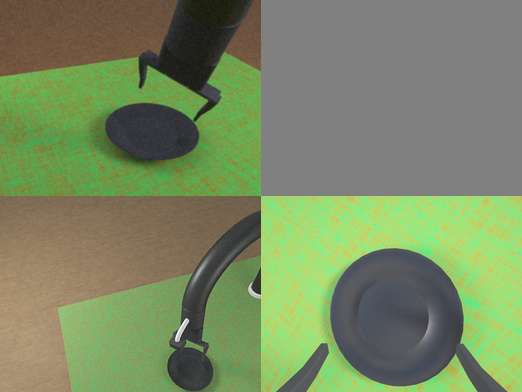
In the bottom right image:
Q1. Relative to the gripper, how far over to the left or right is the plate? Reply in plain English.
A1. The arm's lateral step to align the jaws with the plate is 0.2 inches right.

